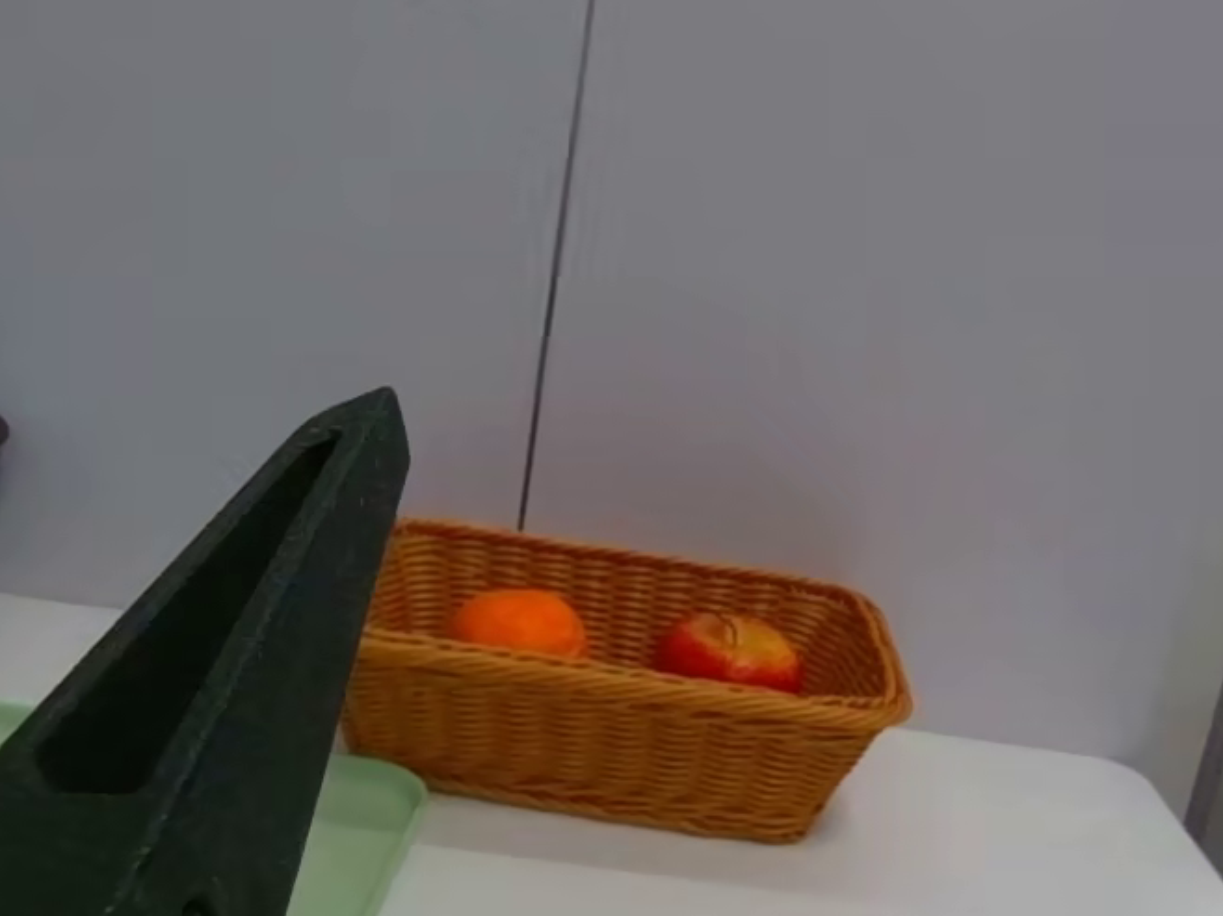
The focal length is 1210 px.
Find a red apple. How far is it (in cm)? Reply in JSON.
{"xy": [725, 649], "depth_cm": 59.9}
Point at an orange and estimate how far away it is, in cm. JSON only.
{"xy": [502, 612], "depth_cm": 59.4}
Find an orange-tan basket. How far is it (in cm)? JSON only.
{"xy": [593, 736], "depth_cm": 54.9}
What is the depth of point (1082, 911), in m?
0.57
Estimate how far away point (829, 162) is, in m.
0.67
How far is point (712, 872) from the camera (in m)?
0.55
